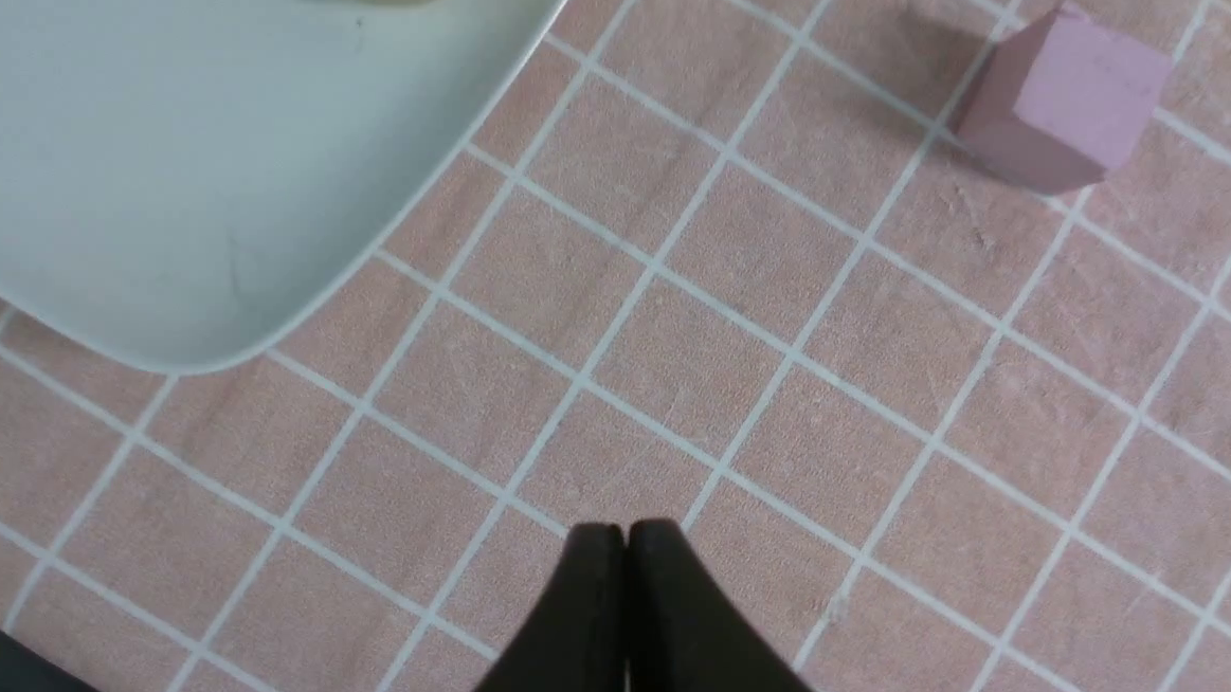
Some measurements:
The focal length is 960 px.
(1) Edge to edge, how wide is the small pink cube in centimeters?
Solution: 5.0
